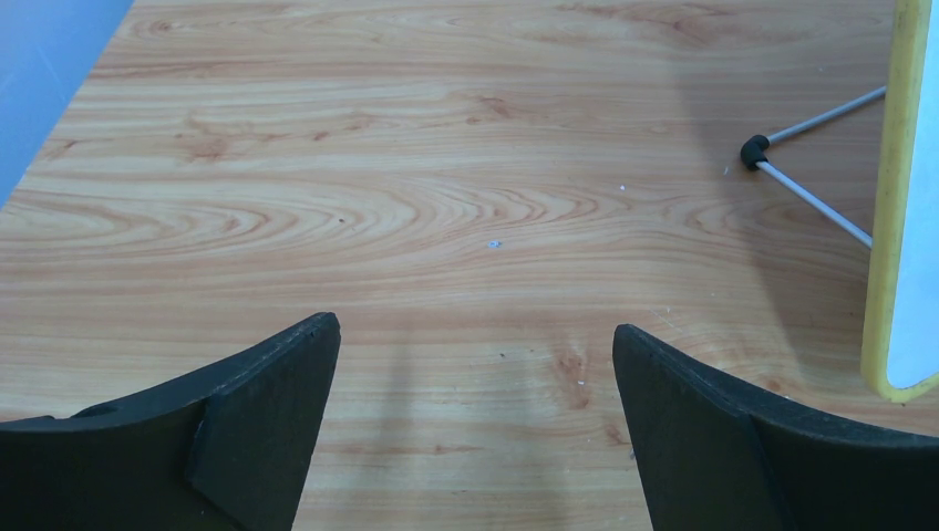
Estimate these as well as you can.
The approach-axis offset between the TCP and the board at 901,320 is 11 mm.
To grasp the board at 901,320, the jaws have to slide right.
